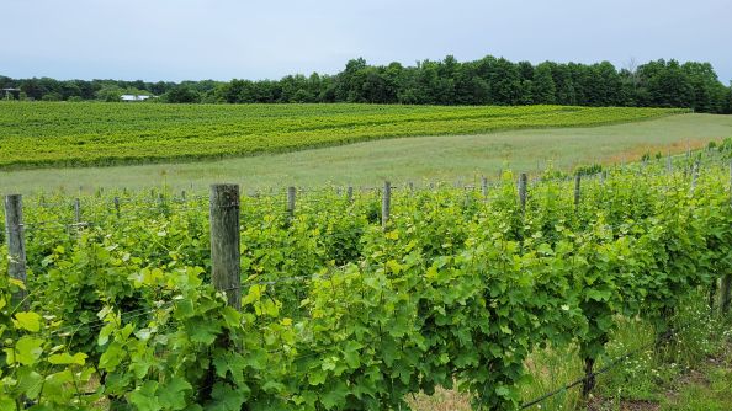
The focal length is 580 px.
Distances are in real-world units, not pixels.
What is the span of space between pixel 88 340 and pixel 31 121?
57.6 m

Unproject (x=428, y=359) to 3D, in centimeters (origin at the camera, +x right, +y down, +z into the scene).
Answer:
(45, 111, 413)

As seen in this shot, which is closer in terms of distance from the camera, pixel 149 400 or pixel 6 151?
pixel 149 400

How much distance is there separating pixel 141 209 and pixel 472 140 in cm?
3620

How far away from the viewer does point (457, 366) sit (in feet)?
13.9

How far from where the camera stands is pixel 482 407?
4520mm

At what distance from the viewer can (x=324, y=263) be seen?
29.9 ft

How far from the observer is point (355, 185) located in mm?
28090

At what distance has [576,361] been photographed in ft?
20.2

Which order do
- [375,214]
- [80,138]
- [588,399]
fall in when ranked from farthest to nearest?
[80,138] → [375,214] → [588,399]

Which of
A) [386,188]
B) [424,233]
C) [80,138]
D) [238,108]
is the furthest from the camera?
[238,108]

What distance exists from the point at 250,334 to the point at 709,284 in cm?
654

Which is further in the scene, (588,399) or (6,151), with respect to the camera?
(6,151)

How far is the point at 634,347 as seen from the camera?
21.3ft

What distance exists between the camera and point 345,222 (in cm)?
1041

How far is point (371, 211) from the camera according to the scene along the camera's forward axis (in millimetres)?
13439

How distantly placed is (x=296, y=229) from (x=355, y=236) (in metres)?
2.49

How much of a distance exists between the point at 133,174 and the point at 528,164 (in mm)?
22812

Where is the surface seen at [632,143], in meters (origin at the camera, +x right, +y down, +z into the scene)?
(19.48, -4.53, 42.57)

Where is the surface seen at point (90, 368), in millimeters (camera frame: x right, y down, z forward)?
(-1224, 726, 2557)

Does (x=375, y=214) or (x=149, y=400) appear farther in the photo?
(x=375, y=214)

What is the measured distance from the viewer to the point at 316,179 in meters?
30.1

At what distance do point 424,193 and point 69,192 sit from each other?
20.5 metres
